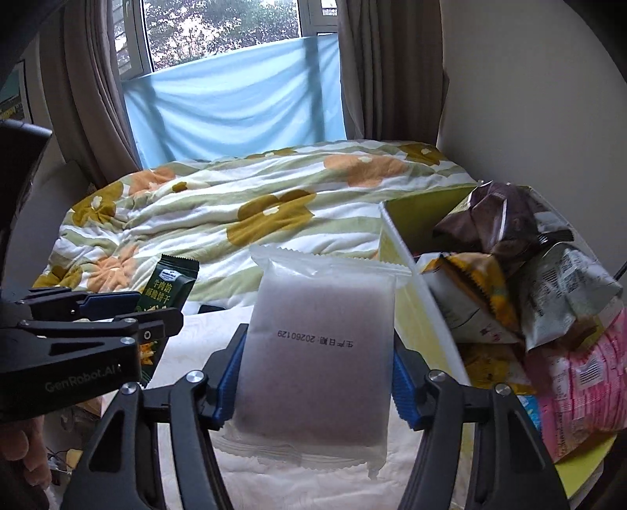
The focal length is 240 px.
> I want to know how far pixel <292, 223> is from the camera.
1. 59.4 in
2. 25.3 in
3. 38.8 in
2
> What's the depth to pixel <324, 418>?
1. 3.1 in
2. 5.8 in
1
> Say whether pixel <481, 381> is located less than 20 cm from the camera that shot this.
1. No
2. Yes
2
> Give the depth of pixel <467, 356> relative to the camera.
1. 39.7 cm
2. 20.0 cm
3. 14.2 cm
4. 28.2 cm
3
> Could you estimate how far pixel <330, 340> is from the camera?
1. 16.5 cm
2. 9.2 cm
2
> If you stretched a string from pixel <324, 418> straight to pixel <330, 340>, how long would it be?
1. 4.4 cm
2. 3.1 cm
2
